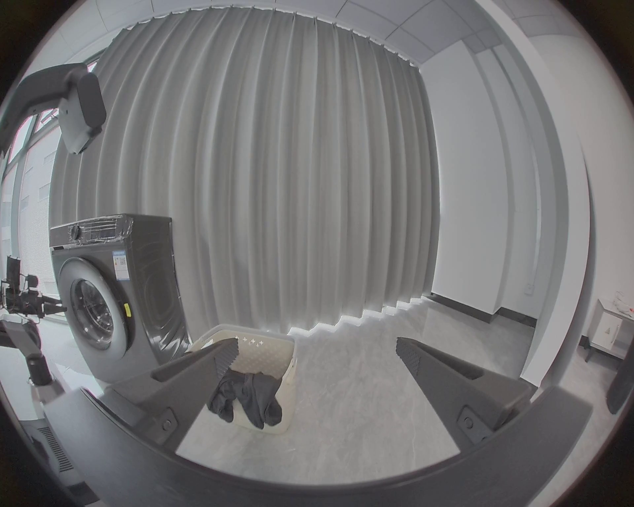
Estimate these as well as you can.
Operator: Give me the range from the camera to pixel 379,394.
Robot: Maybe 0.654 metres.
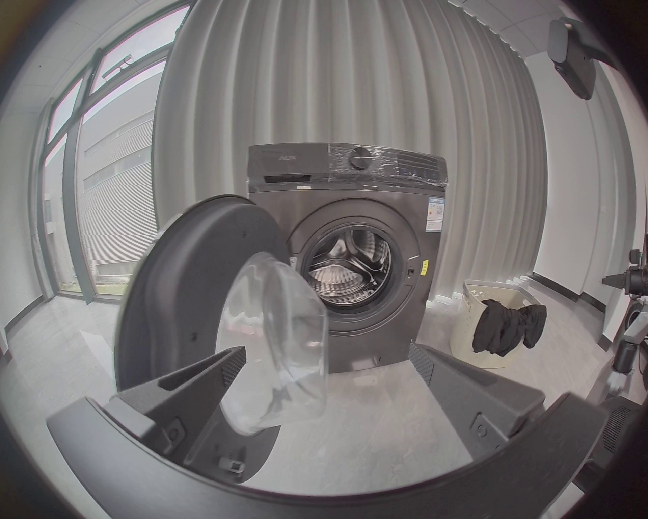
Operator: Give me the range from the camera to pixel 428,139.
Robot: Maybe 0.762 metres.
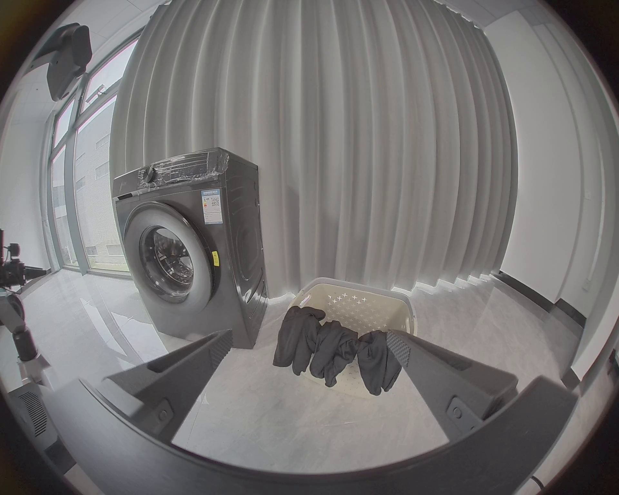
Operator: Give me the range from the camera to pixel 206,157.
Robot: Maybe 0.429 metres.
